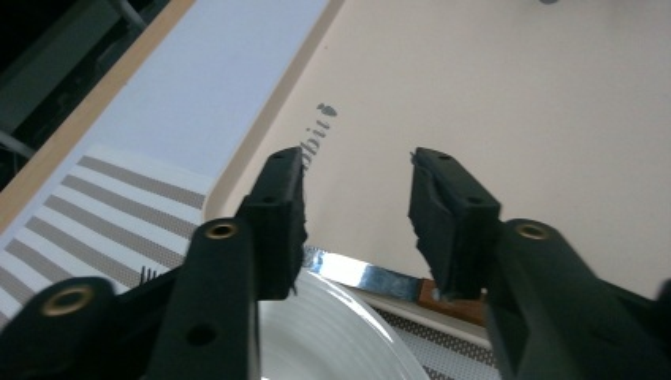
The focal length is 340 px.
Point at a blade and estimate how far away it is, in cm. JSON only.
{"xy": [336, 266], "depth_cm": 19.2}
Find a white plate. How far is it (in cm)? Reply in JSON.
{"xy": [329, 339], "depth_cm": 14.9}
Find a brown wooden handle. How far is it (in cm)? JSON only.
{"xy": [467, 311], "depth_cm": 15.4}
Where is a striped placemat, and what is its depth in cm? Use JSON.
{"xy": [113, 225], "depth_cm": 27.0}
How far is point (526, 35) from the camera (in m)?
0.24
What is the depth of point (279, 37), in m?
0.34
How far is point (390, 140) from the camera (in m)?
0.23
